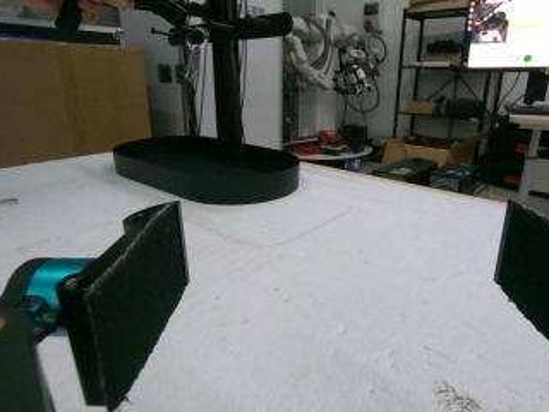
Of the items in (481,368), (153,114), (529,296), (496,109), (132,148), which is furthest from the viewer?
(496,109)

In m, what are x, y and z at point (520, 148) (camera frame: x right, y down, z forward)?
(1.637, -0.383, 2.351)

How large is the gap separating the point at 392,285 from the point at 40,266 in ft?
0.697

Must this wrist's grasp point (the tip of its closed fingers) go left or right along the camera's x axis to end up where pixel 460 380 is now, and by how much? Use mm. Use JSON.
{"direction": "right", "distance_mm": 70}

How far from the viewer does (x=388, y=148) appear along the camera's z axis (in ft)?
9.191

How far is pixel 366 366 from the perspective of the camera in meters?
0.179

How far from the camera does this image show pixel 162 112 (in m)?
2.435

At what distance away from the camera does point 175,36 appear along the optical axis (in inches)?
21.31

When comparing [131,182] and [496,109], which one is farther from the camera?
[496,109]

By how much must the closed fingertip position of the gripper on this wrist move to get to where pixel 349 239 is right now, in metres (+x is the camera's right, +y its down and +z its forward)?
(0.047, 0.022, 0.202)

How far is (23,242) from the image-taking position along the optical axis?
32.3 cm

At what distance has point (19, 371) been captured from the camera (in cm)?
5.1

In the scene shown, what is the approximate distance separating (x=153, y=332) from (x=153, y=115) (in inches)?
102.66

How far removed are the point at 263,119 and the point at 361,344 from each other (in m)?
2.496

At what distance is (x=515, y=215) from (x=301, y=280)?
17.8 centimetres

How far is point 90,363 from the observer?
2.57 inches

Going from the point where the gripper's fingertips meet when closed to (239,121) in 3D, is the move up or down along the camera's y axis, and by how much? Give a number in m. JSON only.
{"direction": "up", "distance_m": 0.128}

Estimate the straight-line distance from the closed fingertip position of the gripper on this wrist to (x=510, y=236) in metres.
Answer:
0.048

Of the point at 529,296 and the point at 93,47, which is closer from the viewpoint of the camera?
the point at 529,296

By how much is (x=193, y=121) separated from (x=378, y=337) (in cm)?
139.5

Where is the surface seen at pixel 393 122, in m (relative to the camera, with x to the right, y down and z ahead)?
(1.097, -0.763, 3.343)

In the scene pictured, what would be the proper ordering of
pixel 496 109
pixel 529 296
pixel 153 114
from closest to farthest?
pixel 529 296
pixel 153 114
pixel 496 109

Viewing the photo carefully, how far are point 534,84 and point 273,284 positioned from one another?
1.722 meters

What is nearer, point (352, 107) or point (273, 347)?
point (273, 347)

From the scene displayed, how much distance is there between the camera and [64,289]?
0.206ft

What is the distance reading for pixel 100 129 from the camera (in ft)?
6.311

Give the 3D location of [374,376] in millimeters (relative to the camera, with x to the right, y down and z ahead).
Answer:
(48, 81, 173)
